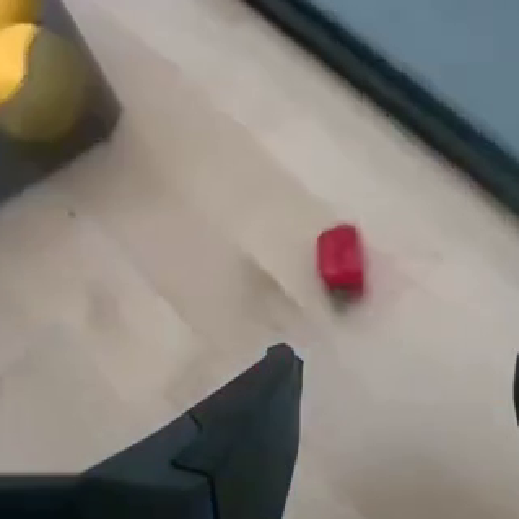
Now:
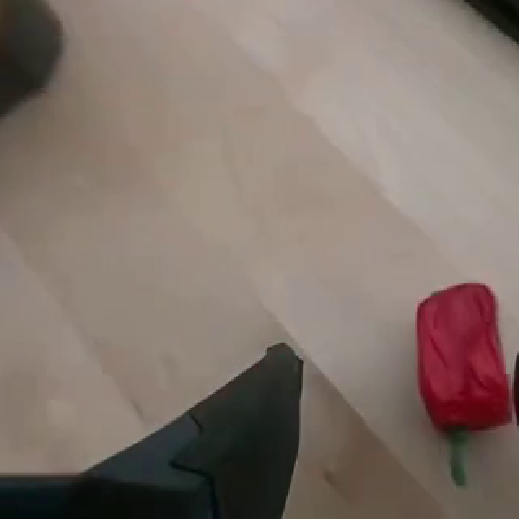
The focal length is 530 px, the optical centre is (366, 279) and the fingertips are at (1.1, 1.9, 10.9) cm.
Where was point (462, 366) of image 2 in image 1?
[339, 259]
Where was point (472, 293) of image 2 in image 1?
[345, 228]
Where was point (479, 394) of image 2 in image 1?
[347, 270]
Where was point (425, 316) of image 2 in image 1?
[322, 240]
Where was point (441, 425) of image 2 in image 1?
[327, 287]
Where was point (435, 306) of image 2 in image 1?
[326, 235]
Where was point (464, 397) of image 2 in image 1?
[340, 272]
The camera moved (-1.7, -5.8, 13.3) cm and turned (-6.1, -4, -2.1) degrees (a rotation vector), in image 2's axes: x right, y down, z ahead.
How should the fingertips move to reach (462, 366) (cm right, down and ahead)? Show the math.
In image 1: (339, 259)
Lens distortion: small
With the camera's turn undone = (339, 259) rotated by (6.1, 4, 2.1) degrees = (378, 202)
Shift in y = 202 − 366 = -164 px
Pixels from centre = 202 − 279 = -77 px
Depth = (focal length × move down − pixels from centre × move ahead) / shift = (530 × (-5.8) − (-77) × 13.3) / (-164) = (-3074 − (-1024.1)) / (-164) = -2049.9 / (-164) = 12.5 cm
Right of the camera = (x − centre x) × depth / focal length = (462 − 366) × 12.5 / 530 = 2.3 cm
Down from the camera = (y − centre y) × depth / focal length = (366 − 279) × 12.5 / 530 = 2.1 cm
From the fingertips = (right, down, depth) − fingertips = (2.3, 2.1, 12.5) − (1.1, 1.9, 10.9) = (1.2, 0.2, 1.6) cm
Would closing now pinch that exact spot? maybe
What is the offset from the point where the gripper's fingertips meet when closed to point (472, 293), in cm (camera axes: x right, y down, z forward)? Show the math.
In image 1: (345, 228)
Lens distortion: small
With the camera's turn undone = (345, 228) rotated by (6.1, 4, 2.1) degrees = (385, 170)
Shift in y = 170 − 293 = -123 px
Pixels from centre = 170 − 279 = -109 px
Depth = (focal length × move down − pixels from centre × move ahead) / shift = (530 × (-5.8) − (-109) × 13.3) / (-123) = (-3074 − (-1449.7)) / (-123) = -1624.3 / (-123) = 13.2 cm
Right of the camera = (x − centre x) × depth / focal length = (472 − 366) × 13.2 / 530 = 2.6 cm
Down from the camera = (y − centre y) × depth / focal length = (293 − 279) × 13.2 / 530 = 0.3 cm
From the fingertips = (right, down, depth) − fingertips = (2.6, 0.3, 13.2) − (1.1, 1.9, 10.9) = (1.5, -1.6, 2.3) cm
Would closing now pinch that exact spot? no
